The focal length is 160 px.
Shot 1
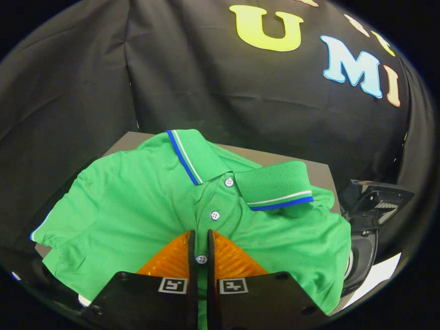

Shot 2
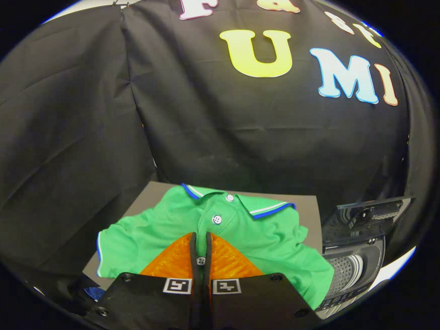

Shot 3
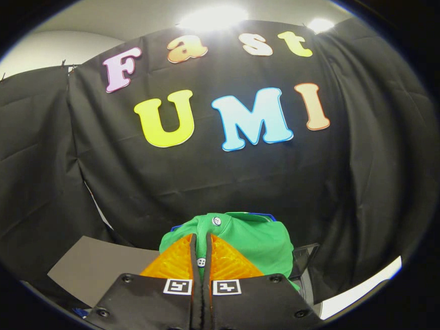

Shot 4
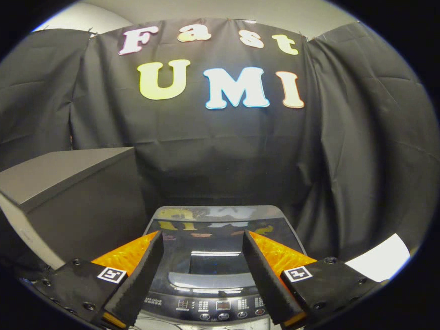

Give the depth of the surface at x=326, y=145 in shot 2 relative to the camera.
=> 0.704 meters
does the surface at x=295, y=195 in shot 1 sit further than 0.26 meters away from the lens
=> No
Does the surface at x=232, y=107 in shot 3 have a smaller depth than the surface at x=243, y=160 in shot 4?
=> Yes
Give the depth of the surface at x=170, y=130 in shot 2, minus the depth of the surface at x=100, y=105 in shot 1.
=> 0.277 meters
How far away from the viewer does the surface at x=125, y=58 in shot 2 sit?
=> 0.506 meters
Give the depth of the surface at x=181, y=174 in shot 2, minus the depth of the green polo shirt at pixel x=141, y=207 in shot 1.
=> 0.771 meters
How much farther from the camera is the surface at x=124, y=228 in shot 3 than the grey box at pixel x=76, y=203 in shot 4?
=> 0.718 meters
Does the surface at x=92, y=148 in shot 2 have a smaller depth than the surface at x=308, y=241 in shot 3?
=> Yes
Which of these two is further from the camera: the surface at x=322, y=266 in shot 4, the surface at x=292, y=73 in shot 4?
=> The surface at x=292, y=73 in shot 4
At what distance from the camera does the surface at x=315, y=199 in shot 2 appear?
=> 0.290 meters
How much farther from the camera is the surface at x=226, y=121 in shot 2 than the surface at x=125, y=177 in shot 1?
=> 0.576 meters
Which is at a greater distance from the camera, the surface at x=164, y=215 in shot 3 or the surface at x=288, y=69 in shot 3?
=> The surface at x=164, y=215 in shot 3
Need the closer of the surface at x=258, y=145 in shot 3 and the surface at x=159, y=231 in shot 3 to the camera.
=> The surface at x=258, y=145 in shot 3
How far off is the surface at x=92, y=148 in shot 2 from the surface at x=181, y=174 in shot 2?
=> 0.516 meters
